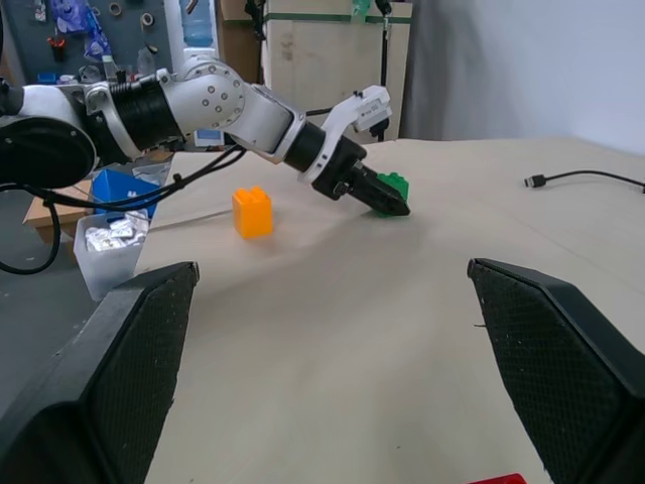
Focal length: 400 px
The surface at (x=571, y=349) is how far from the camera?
It's roughly 6.6 cm from the lens.
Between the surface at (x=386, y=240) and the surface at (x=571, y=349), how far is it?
32.0 cm or so.
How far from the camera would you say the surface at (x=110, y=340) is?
The depth is 6.3 cm.
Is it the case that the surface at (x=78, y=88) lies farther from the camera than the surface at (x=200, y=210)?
no
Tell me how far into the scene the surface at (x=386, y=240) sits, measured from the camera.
It's about 38.4 cm away.
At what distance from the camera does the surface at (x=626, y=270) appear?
I'd say 33.3 cm.
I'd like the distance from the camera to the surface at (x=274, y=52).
The surface at (x=274, y=52) sits about 120.7 cm away.
